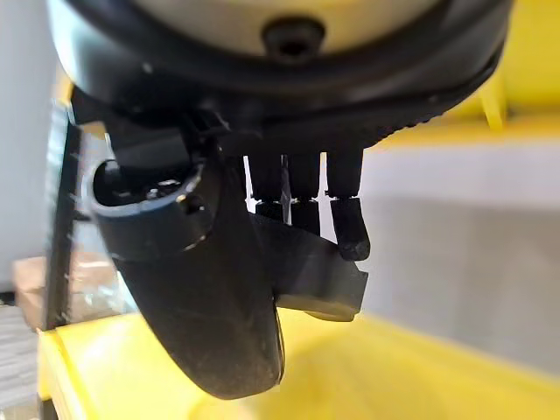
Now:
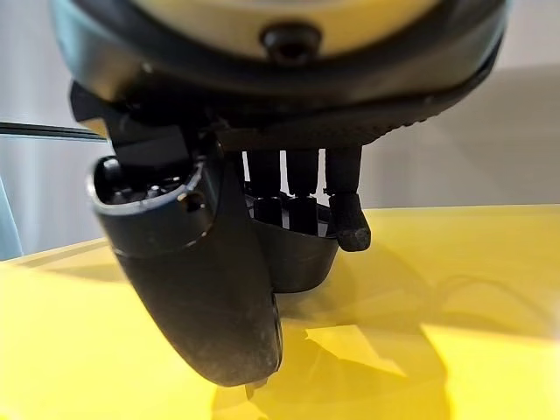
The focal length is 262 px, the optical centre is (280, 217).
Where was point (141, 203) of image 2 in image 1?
on the gripper
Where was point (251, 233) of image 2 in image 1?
on the gripper
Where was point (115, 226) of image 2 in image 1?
on the gripper
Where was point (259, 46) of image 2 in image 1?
on the gripper
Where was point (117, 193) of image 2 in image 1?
on the gripper
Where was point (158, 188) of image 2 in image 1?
on the gripper
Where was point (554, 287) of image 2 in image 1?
out of view
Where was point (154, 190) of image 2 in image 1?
on the gripper
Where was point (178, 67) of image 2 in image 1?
on the gripper
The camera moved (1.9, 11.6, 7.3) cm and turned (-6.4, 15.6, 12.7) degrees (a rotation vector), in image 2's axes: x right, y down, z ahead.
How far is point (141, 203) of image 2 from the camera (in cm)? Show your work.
In image 1: it moves with the camera, so can't triangulate
Depth by eye ≈ 5.1 cm
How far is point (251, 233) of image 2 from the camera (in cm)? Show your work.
In image 1: it moves with the camera, so can't triangulate
Depth by eye ≈ 6.5 cm
